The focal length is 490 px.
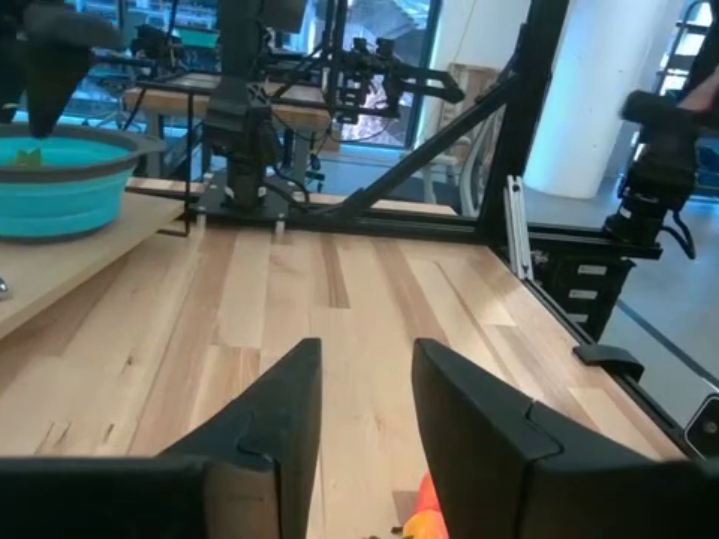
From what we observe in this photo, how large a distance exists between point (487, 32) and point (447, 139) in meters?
4.03

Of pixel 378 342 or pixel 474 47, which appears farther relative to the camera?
pixel 474 47

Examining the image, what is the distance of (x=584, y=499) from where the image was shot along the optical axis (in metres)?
0.05

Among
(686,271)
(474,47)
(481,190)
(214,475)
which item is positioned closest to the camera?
(214,475)

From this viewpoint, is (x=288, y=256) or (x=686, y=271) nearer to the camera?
(x=288, y=256)

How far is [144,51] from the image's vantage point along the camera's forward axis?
10.902 feet

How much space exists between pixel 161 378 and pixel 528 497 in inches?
13.88

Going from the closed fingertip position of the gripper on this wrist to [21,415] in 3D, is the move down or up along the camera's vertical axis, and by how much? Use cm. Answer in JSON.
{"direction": "down", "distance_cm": 7.7}

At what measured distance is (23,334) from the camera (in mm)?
382

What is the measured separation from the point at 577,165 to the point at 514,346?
152.07 inches

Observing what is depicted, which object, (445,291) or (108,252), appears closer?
(108,252)

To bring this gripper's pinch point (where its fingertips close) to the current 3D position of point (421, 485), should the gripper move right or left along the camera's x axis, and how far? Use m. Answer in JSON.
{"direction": "right", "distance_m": 0.033}

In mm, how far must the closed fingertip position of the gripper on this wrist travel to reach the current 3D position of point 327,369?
303

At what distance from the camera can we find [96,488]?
3.2cm

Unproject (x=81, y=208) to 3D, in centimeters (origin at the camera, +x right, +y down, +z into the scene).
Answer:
(-25.6, -5.6, 43.0)

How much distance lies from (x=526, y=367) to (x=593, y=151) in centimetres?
393.7

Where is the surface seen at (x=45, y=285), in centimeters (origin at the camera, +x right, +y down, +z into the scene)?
(-25.0, 1.2, 36.9)

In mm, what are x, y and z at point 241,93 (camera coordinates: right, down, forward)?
(-143, -214, 583)

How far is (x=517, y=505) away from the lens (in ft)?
0.20

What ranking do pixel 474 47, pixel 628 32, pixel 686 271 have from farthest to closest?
pixel 474 47 → pixel 628 32 → pixel 686 271

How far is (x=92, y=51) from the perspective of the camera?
352 mm

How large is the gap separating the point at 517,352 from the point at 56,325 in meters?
0.42

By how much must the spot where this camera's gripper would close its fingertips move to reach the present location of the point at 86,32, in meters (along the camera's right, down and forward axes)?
(-0.189, -0.181, 0.207)

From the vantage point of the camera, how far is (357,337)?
1.492 ft

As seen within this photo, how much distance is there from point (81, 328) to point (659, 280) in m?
3.34

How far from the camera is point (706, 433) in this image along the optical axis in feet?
1.18

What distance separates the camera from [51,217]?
0.42 metres
